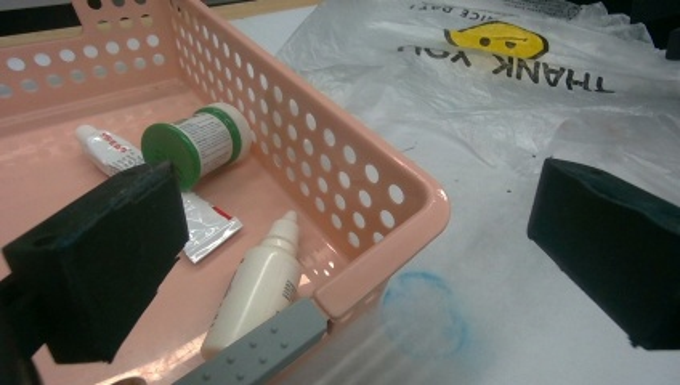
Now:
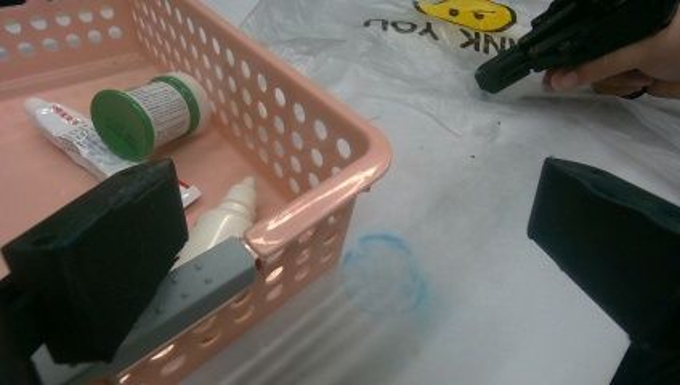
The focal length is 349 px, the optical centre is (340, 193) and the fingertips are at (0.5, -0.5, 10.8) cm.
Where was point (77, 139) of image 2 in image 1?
[124, 167]
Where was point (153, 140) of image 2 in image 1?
[199, 172]
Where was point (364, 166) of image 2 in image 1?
[425, 222]
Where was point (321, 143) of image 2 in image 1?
[371, 186]
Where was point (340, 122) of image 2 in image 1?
[395, 169]
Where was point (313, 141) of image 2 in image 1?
[362, 183]
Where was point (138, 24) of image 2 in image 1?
[181, 52]
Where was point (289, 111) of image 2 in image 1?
[338, 152]
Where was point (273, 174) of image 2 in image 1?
[314, 207]
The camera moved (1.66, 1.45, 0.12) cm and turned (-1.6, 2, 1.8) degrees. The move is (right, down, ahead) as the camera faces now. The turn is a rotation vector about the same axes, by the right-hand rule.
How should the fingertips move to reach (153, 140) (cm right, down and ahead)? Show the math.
In image 1: (199, 172)
Lens distortion: small
With the camera's turn undone = (199, 172) rotated by (1.6, -2, -1.8) degrees = (184, 167)
Disparity in x = 184 - 153 = 31 px
Pixels from centre = 184 - 340 = -156 px
Depth = (focal length * move right - pixels from centre * move ahead) / disparity = (349 * 1.66 - (-156) * 0.12) / 31 = (579.34 - (-18.72)) / 31 = 598.06 / 31 = 19.3 cm
Right of the camera = (x - centre x) * depth / focal length = (153 - 340) * 19.3 / 349 = -10.3 cm
Down from the camera = (y - centre y) * depth / focal length = (140 - 193) * 19.3 / 349 = -2.9 cm
Offset = (right, down, depth) - fingertips = (-10.3, -2.9, 19.3) - (0.5, -0.5, 10.8) = (-10.8, -2.4, 8.5) cm
Between the fingers? no
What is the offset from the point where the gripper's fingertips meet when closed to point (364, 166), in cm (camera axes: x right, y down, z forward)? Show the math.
In image 1: (425, 222)
Lens distortion: small
With the camera's turn undone = (425, 222) rotated by (1.6, -2, -1.8) degrees = (413, 210)
Disparity in x = 413 - 364 = 49 px
Pixels from centre = 413 - 340 = 73 px
Depth = (focal length * move right - pixels from centre * move ahead) / disparity = (349 * 1.66 - 73 * 0.12) / 49 = (579.34 - 8.76) / 49 = 570.58 / 49 = 11.6 cm
Right of the camera = (x - centre x) * depth / focal length = (364 - 340) * 11.6 / 349 = 0.8 cm
Down from the camera = (y - centre y) * depth / focal length = (166 - 193) * 11.6 / 349 = -0.9 cm
Offset = (right, down, depth) - fingertips = (0.8, -0.9, 11.6) - (0.5, -0.5, 10.8) = (0.3, -0.4, 0.8) cm
Between the fingers? maybe
